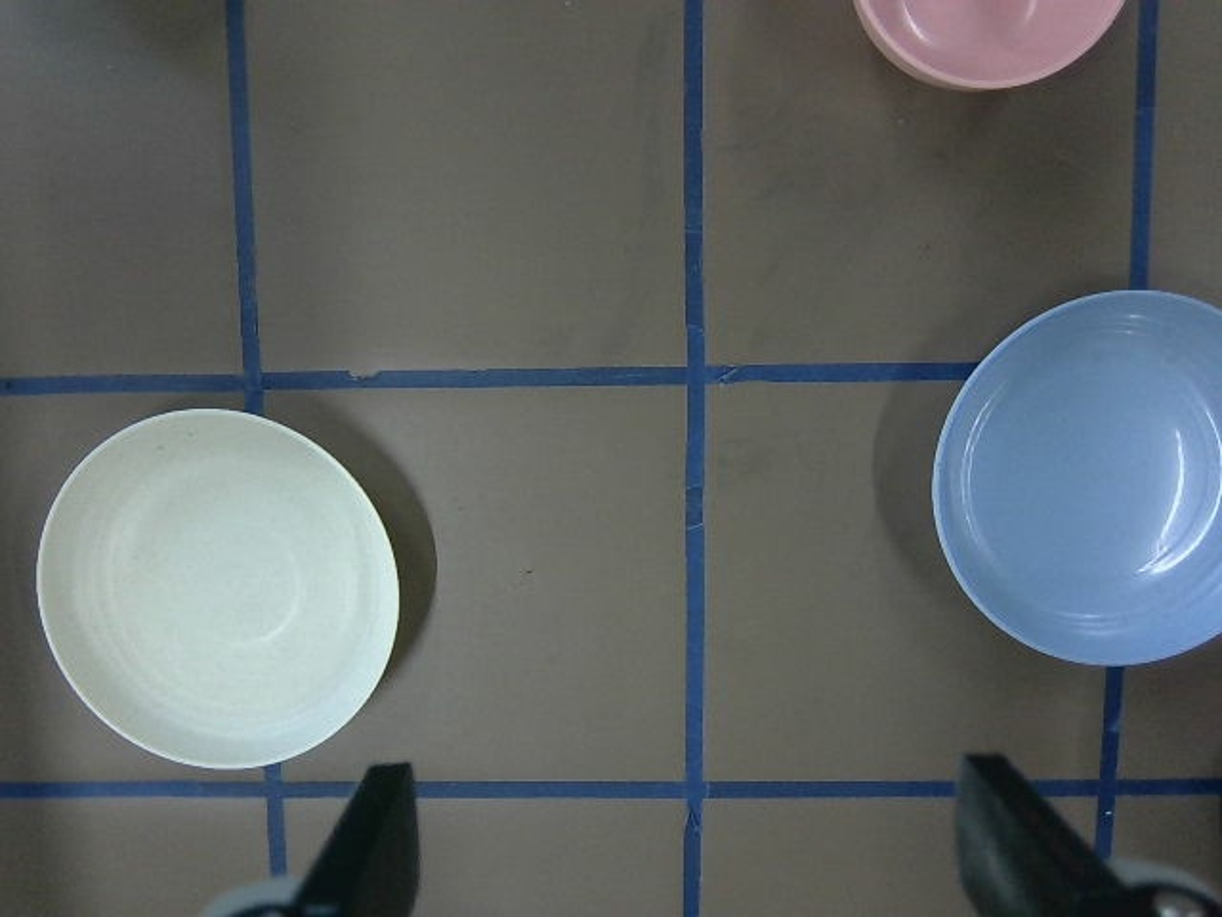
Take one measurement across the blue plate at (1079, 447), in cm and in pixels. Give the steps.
Physical size ~ 19.2 cm
Opposite edges: (1076, 300), (1076, 660)
Size in pixels = 660 - 300 = 360 px
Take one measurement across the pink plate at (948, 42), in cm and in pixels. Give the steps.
Physical size ~ 10.1 cm
Opposite edges: (877, 44), (1093, 44)
Size in pixels = 1093 - 877 = 216 px
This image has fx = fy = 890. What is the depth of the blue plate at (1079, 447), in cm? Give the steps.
Distance from the camera = focal length * physical size / size in pixels = 890 * 19.2 / 360 = 47.5 cm
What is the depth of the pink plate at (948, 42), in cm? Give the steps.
Distance from the camera = focal length * physical size / size in pixels = 890 * 10.1 / 216 = 41.6 cm
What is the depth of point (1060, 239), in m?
0.477
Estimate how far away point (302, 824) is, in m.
0.524
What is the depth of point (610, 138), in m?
0.477
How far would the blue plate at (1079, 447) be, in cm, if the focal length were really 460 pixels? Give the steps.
Distance from the camera = focal length * physical size / size in pixels = 460 * 19.2 / 360 = 24.5 cm
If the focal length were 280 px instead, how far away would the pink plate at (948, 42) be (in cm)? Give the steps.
Distance from the camera = focal length * physical size / size in pixels = 280 * 10.1 / 216 = 13.1 cm
